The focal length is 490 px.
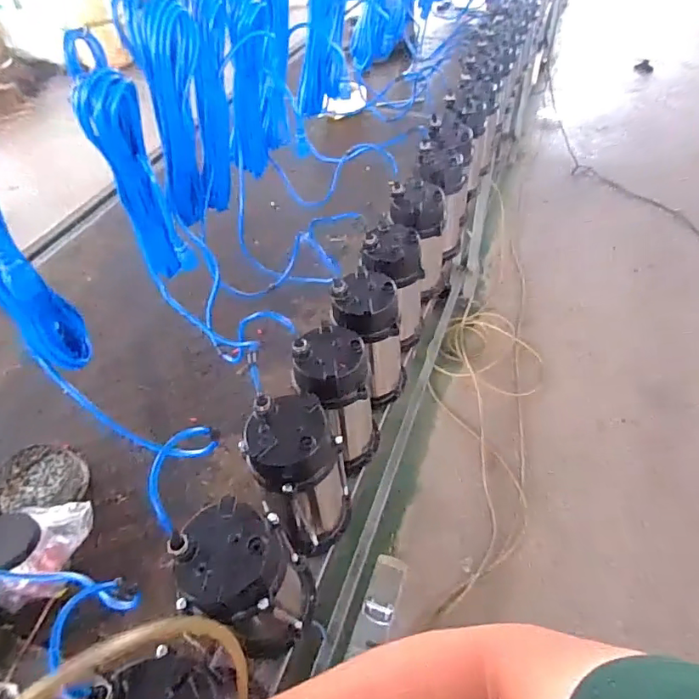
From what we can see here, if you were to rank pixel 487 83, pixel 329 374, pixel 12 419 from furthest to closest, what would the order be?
pixel 487 83
pixel 12 419
pixel 329 374

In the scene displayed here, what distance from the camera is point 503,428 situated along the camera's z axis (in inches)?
70.75

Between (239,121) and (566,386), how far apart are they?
69.01 inches

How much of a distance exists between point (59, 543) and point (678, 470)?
1894 millimetres

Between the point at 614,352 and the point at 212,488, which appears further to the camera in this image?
the point at 614,352

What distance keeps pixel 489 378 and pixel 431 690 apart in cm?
173.5

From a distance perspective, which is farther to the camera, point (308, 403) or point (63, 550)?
point (63, 550)

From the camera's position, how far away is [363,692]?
0.380 metres

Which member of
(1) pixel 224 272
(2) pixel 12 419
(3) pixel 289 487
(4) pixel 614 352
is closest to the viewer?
(3) pixel 289 487

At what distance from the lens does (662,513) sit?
5.766 feet

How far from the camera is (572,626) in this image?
4.567 ft

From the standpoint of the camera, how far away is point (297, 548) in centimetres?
77.0

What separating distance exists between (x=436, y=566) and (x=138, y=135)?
4.761 feet

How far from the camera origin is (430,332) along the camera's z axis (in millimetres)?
1903

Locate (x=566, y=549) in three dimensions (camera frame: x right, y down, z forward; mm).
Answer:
(669, 610, 1513)

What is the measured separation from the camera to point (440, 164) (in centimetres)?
113.1

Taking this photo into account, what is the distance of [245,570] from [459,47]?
5.133 ft

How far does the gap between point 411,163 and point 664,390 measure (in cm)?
145.1

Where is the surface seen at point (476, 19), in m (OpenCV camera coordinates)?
(0.496, -1.273, 1.832)

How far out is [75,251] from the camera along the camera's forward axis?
1.267 meters

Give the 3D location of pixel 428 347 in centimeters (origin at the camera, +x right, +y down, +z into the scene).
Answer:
(30.7, -0.9, 186.6)

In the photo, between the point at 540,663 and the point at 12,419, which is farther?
the point at 12,419

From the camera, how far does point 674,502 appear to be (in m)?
1.731
